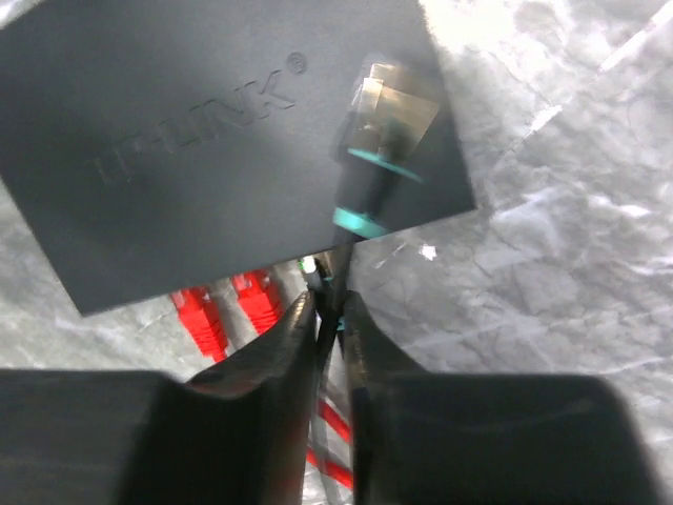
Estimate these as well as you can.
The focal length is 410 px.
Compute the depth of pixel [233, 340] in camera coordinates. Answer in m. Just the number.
0.18
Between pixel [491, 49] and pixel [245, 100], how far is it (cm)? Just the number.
8
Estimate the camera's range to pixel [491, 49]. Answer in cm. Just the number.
12
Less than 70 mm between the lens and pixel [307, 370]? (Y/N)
N
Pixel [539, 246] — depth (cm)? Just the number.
14
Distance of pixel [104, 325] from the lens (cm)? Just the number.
20
